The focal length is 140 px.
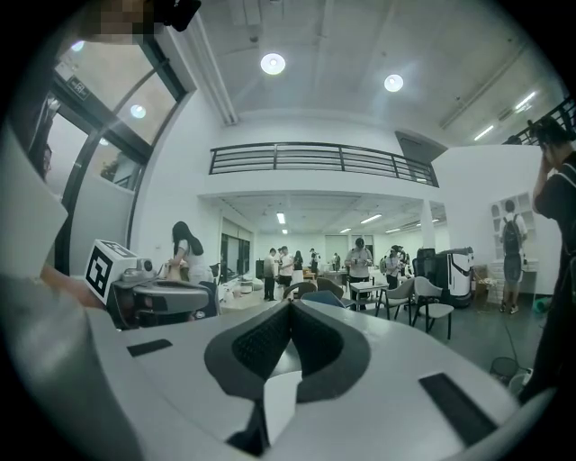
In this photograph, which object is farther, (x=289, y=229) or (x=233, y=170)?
(x=289, y=229)

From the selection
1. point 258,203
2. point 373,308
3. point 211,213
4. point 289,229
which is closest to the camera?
point 373,308

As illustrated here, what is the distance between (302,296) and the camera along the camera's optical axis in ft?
3.92

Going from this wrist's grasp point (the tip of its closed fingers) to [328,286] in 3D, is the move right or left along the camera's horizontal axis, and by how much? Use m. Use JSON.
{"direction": "right", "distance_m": 0.558}

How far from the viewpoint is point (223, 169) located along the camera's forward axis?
10.110 ft

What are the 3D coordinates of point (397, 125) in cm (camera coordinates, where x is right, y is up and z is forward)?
(380.2, 374.2, 337.9)

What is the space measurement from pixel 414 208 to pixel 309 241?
4744 mm

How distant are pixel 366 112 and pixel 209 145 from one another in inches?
191.88

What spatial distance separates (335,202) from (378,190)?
1.43 m

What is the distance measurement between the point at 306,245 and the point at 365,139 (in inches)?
201.07

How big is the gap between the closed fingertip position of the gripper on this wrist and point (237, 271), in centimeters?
623.3

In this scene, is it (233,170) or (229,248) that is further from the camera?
(229,248)

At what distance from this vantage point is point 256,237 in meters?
6.81

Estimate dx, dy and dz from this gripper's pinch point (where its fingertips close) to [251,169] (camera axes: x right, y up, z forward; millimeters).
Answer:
(-944, 1524, 2968)

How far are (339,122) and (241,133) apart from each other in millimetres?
3125

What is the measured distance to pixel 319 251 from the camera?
663.8cm

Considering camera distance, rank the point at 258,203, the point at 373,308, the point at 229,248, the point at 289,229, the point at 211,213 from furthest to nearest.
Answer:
the point at 289,229
the point at 229,248
the point at 258,203
the point at 211,213
the point at 373,308

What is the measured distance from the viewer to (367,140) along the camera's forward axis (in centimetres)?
347.9

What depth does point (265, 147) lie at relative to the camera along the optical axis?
3187 millimetres

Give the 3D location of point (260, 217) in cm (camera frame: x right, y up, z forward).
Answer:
(-123.7, 52.8, 547.6)

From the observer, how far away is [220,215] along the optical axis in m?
3.85

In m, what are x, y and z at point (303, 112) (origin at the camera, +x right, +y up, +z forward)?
(0.403, 3.662, 3.465)

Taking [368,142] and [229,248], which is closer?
[368,142]

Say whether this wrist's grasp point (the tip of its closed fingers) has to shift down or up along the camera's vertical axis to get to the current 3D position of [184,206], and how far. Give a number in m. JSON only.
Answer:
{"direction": "up", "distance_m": 0.553}

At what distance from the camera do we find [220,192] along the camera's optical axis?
2.79 metres

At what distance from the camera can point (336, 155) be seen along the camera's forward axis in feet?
10.49

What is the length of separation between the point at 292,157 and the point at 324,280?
2862 millimetres
